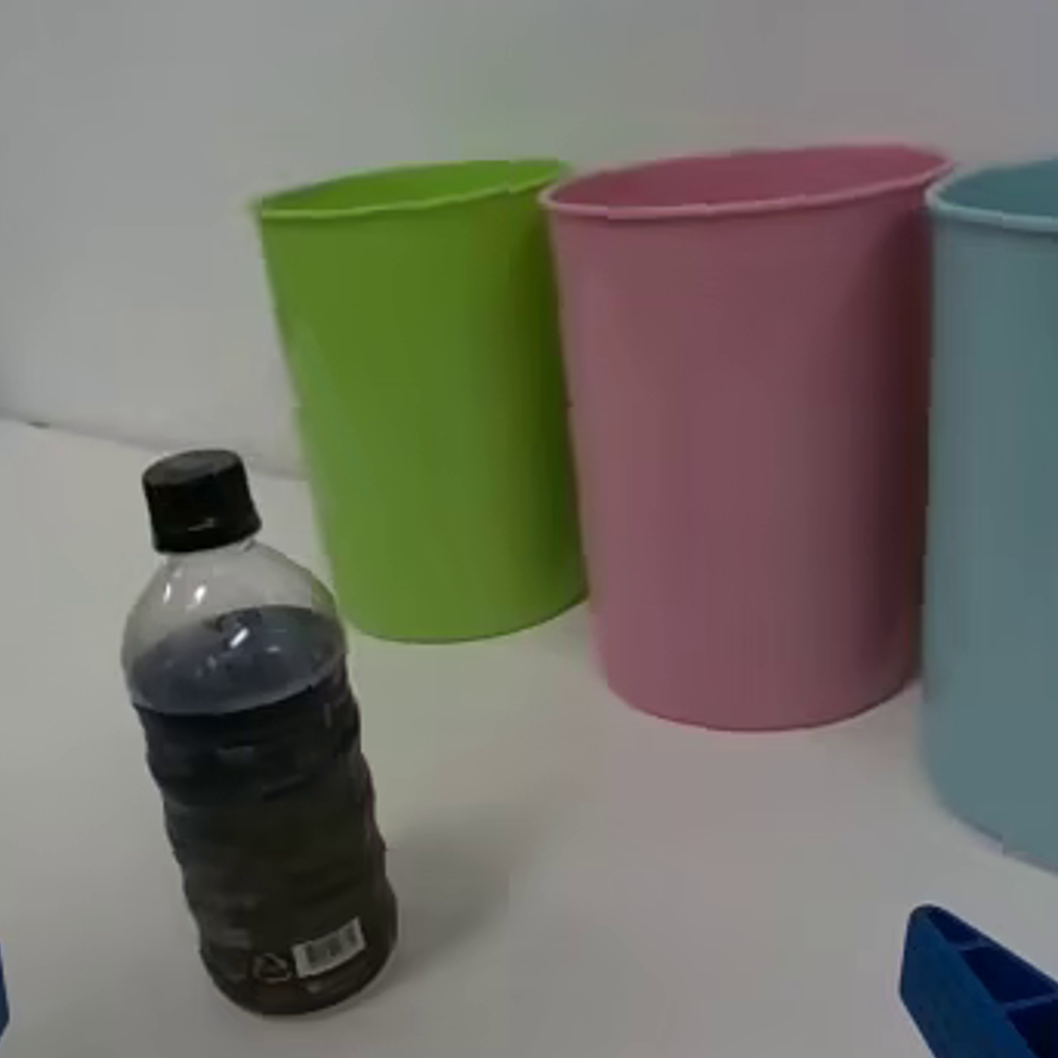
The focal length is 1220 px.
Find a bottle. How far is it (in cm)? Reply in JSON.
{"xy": [266, 744], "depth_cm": 35.8}
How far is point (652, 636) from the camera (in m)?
0.532
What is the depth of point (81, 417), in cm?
105.8
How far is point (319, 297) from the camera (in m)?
0.569
